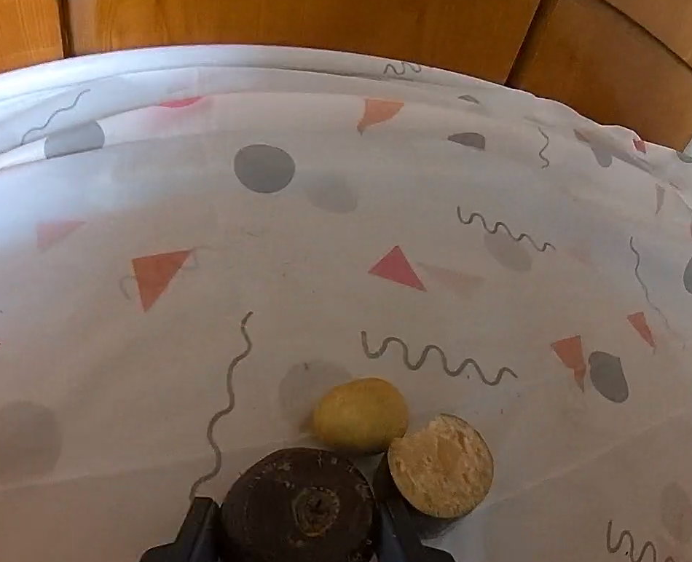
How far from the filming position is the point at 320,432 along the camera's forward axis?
0.410 ft

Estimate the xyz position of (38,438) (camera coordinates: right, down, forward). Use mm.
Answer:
(-95, 44, 109)

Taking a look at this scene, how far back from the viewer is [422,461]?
0.12m

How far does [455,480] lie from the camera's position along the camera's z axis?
0.11 meters

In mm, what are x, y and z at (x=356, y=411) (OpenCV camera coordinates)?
(3, 37, 125)

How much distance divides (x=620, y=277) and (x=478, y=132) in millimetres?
132

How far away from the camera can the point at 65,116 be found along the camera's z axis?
0.742 feet

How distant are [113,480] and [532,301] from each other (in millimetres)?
202

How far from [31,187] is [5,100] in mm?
139

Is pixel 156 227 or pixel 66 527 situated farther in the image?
pixel 156 227

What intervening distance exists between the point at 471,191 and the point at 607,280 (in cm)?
10.4

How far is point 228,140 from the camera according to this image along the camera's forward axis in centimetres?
21.8

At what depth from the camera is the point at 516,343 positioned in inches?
7.52

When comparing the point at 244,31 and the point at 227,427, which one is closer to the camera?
the point at 227,427

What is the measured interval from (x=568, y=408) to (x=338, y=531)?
127 mm

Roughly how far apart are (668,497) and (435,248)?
6.68 inches

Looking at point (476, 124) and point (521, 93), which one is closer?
point (476, 124)

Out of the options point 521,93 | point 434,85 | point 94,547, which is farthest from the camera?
point 521,93

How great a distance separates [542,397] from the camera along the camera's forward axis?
17.4cm

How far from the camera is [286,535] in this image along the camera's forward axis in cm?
9.1

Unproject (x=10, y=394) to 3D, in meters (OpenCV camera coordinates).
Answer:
(-0.112, 0.032, 0.115)

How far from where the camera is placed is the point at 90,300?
0.15 meters

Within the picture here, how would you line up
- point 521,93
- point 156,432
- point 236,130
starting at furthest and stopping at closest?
point 521,93 → point 236,130 → point 156,432
